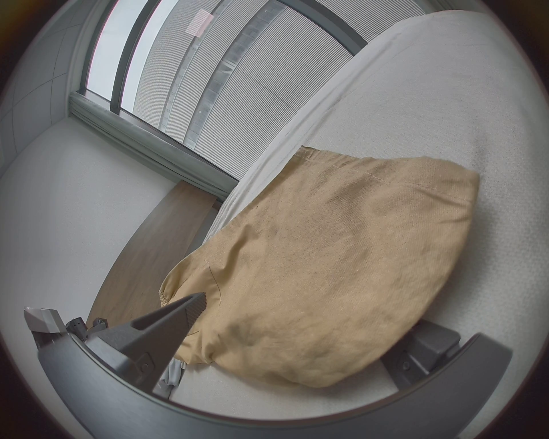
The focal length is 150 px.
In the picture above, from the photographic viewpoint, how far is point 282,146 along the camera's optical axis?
0.44m

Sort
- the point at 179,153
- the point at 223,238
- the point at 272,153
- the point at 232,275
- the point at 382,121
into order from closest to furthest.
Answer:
the point at 382,121
the point at 232,275
the point at 223,238
the point at 272,153
the point at 179,153

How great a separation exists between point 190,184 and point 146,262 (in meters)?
0.80

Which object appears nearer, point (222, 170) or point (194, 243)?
point (194, 243)

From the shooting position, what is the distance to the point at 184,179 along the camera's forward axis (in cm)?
119.2

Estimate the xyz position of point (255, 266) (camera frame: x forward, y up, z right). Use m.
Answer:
(0.167, -0.053, -0.021)

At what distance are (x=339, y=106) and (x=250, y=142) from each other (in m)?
0.91

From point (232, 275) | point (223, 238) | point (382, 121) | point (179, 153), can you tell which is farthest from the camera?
point (179, 153)

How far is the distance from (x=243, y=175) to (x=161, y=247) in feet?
2.70

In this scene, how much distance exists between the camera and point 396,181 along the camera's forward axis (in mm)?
78

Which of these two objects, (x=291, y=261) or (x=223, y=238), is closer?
(x=291, y=261)

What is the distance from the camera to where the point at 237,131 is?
0.95 metres

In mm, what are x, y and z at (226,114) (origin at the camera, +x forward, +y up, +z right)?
(874, 735, -327)

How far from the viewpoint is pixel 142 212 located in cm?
91.6

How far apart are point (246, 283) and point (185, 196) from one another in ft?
4.20

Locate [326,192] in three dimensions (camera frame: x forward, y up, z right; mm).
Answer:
(130, 25, 48)

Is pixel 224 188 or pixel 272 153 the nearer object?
pixel 272 153

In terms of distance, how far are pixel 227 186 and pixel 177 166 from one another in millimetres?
478

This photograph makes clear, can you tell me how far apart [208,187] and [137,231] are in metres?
0.69

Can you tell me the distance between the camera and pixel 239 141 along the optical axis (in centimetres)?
100.3

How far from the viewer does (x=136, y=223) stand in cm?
85.1

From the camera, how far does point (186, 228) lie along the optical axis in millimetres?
1026

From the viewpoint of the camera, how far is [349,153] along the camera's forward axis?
0.14m
